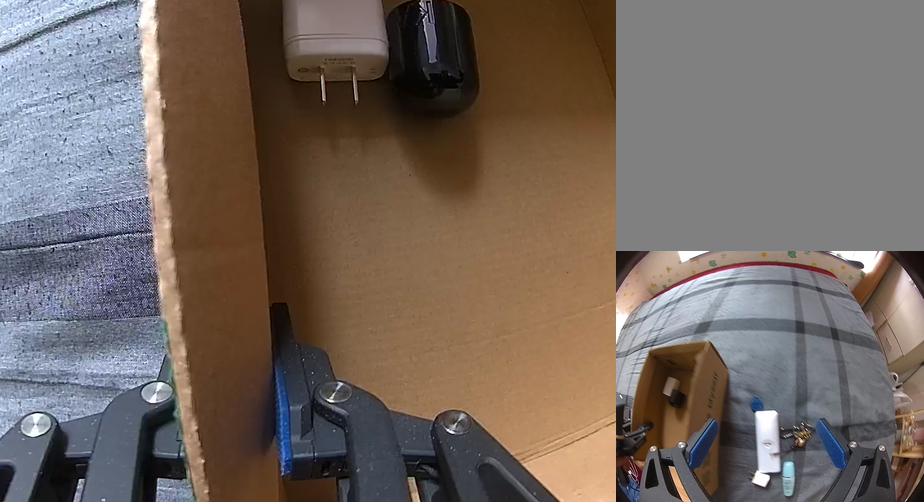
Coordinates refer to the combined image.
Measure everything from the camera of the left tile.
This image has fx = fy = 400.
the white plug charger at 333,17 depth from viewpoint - 0.14 metres
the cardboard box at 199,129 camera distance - 0.07 metres
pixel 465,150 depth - 0.16 metres
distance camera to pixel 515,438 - 0.17 metres
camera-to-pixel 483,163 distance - 0.17 metres
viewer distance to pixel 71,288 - 0.17 metres
